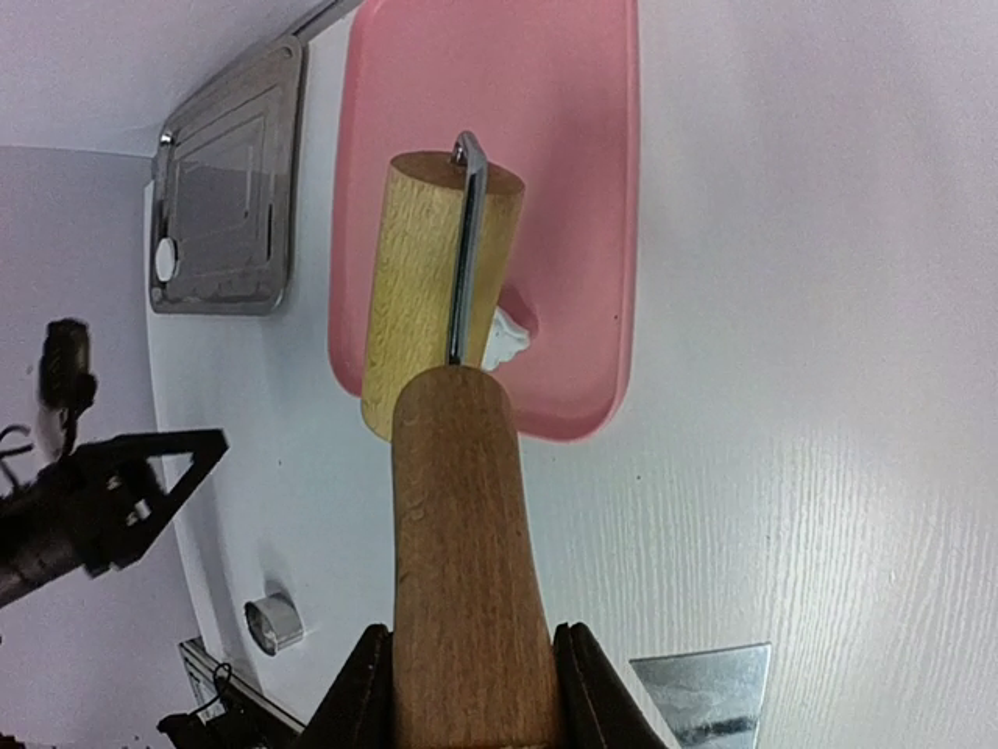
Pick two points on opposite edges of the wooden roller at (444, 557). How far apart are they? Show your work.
Real size ≈ 2.4 cm
Edge pixels: (397, 559), (531, 556)
Apparent size = √((531 − 397)² + (559 − 556)²) = 134 px
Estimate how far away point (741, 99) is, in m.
0.212
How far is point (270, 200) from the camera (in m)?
0.432
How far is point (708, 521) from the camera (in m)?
0.243
